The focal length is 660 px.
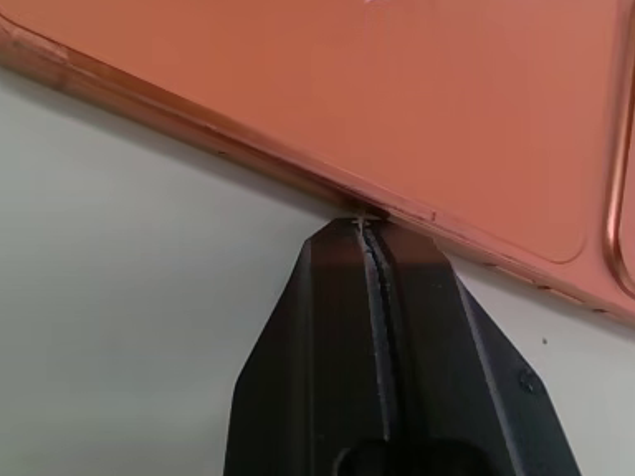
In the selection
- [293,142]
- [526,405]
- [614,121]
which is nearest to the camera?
[526,405]

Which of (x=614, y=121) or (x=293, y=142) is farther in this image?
(x=614, y=121)

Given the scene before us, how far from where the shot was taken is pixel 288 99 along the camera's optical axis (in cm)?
9.1

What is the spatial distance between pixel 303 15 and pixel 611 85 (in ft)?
0.23

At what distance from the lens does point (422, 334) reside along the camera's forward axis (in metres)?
0.07

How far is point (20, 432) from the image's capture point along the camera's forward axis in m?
0.08

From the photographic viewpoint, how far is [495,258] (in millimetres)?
110

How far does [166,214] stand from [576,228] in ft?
0.24

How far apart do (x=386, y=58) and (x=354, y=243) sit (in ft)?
0.11

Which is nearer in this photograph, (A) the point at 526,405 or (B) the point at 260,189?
(A) the point at 526,405

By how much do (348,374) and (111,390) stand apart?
38mm

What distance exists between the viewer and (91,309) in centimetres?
8.6

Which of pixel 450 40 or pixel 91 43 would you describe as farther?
pixel 450 40

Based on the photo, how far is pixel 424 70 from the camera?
4.10 inches

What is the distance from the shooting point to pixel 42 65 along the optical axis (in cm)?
7.7

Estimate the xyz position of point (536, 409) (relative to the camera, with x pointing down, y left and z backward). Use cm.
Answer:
(1.7, -2.1, -6.5)

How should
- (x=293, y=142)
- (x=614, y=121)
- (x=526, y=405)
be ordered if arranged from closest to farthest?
(x=526, y=405), (x=293, y=142), (x=614, y=121)

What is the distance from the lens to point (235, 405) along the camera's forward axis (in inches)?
2.61

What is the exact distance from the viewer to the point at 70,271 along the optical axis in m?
0.09

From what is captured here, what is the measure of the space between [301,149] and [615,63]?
0.08 meters

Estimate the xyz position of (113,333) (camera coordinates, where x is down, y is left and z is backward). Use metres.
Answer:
(0.013, 0.027, -0.087)

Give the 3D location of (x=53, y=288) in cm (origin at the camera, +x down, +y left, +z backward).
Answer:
(0.6, 3.4, -8.4)
